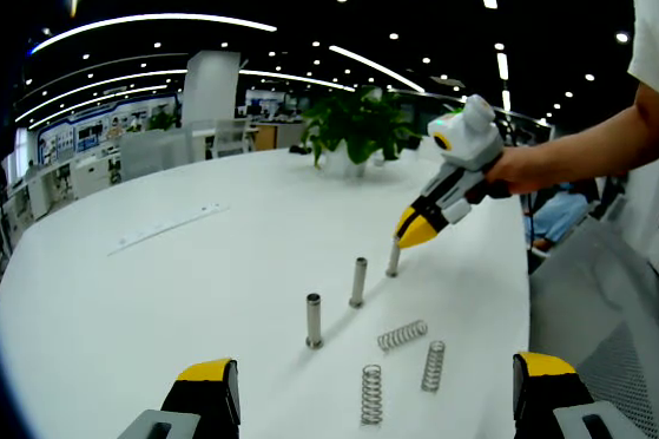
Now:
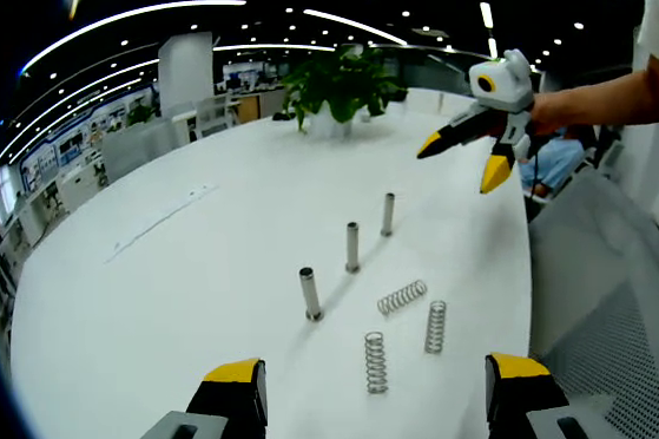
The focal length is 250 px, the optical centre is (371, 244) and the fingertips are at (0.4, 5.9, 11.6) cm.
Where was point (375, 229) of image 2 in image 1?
[381, 268]
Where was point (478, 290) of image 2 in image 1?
[476, 335]
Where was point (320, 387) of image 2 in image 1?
[313, 412]
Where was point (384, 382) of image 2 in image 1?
[379, 414]
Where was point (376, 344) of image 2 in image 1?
[374, 376]
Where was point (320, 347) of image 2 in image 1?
[317, 374]
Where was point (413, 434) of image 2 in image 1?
out of view
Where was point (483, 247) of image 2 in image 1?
[484, 294]
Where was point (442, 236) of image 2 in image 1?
[445, 281]
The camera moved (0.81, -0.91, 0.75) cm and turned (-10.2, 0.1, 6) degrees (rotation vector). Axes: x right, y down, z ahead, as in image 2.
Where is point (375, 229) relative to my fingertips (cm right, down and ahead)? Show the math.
In image 1: (381, 268)
Lens distortion: small
Corrected for the turn = (381, 268) rotated by (10.2, -0.1, -6) degrees = (381, 222)
Shift in y = 222 - 229 = -7 px, too small to triangulate
Depth ≈ 34.8 cm
Right of the camera = (x - centre x) × depth / focal length = (375 - 371) × 34.8 / 250 = 0.6 cm
Down from the camera = (y - centre y) × depth / focal length = (229 - 244) × 34.8 / 250 = -2.1 cm
From the fingertips = (right, down, depth) - fingertips = (0.6, -2.1, 34.8) - (0.4, 5.9, 11.6) = (0.2, -8.0, 23.2) cm
Between the fingers? no
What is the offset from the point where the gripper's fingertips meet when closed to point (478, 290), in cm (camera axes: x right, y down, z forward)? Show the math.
In image 1: (476, 335)
Lens distortion: too large to triangulate
Depth ≈ 26.5 cm
Right of the camera ≈ 12.2 cm
Down from the camera ≈ 5.3 cm
From the fingertips = (right, down, depth) - fingertips = (12.2, 5.3, 26.5) - (0.4, 5.9, 11.6) = (11.8, -0.6, 14.9) cm
Between the fingers? no
